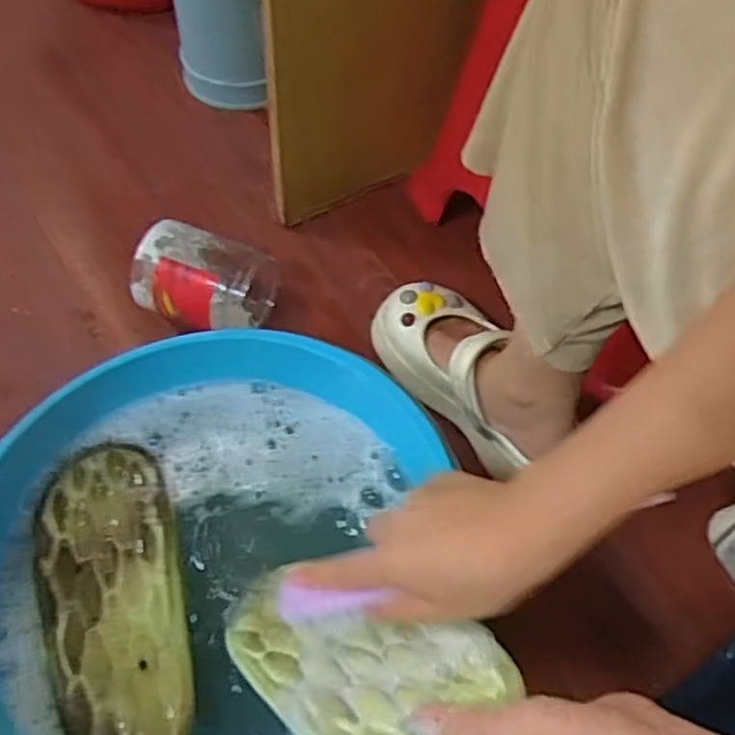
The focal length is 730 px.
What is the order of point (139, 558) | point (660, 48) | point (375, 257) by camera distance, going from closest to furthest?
point (660, 48) < point (139, 558) < point (375, 257)

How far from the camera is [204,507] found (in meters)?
0.577

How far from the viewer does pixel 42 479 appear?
580 millimetres

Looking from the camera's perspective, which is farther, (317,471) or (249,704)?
(317,471)

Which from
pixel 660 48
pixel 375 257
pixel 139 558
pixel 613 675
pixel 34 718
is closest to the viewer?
pixel 660 48

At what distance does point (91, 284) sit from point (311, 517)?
408 mm

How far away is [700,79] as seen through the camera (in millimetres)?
353

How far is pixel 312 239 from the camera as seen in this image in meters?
0.856

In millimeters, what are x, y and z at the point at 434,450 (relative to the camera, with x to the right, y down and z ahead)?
(52, 65, 563)

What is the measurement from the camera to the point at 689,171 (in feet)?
1.235

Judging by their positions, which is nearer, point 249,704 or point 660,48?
point 660,48

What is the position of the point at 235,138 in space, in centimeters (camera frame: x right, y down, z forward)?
(-17.3, -30.0, 95.2)

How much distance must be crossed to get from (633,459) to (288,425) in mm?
343

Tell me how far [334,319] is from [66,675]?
1.420ft

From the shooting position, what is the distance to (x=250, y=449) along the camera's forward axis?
0.606 meters

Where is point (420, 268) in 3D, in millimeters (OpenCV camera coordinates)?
(61, -114, 841)

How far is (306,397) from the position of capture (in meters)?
0.627

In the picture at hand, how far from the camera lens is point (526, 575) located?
36.1 centimetres

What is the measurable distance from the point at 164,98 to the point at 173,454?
605mm

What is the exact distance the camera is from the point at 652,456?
32.6 cm

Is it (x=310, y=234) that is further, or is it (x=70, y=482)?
(x=310, y=234)

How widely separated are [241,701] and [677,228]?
0.417 metres

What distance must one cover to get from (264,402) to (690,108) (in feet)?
1.305
